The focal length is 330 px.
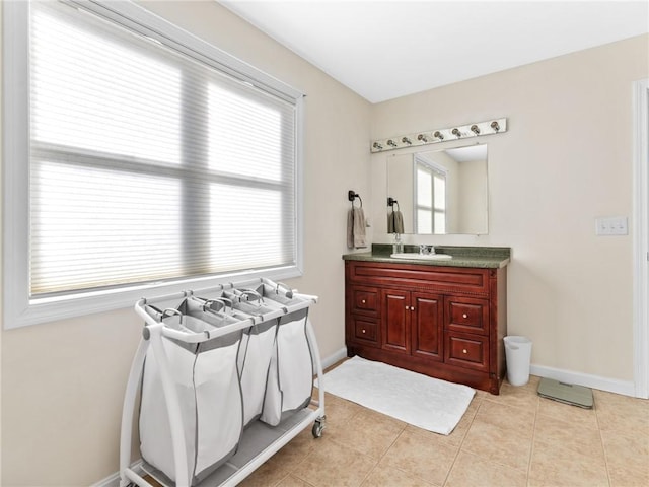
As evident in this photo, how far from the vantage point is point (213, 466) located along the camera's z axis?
1.37 m

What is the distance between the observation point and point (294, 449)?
1816 mm

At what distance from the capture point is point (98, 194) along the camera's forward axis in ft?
4.93

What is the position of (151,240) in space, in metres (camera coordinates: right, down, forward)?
(-0.88, -0.01, 1.71)

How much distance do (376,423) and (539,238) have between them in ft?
6.29

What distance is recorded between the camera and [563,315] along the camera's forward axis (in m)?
2.60

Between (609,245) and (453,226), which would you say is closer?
(609,245)

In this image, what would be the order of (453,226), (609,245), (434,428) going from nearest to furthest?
1. (434,428)
2. (609,245)
3. (453,226)

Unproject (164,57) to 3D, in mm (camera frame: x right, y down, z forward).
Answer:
(-833, -970, 1744)

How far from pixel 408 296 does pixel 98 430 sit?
2145 millimetres

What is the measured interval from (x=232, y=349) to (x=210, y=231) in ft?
2.79

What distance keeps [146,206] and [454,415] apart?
2182 millimetres

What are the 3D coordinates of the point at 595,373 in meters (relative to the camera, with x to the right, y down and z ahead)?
(2.02, 0.97, 2.49)

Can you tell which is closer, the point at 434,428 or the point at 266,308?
the point at 266,308

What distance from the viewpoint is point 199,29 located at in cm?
189

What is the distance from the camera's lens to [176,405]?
122 centimetres

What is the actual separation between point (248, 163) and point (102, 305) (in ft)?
3.96

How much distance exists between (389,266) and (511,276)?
1.03 meters

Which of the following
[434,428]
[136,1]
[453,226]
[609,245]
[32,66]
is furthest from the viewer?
[453,226]

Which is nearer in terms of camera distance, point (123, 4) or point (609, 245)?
point (123, 4)

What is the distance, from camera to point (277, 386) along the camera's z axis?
5.48 ft

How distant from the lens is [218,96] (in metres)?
2.03

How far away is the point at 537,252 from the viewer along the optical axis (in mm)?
2691
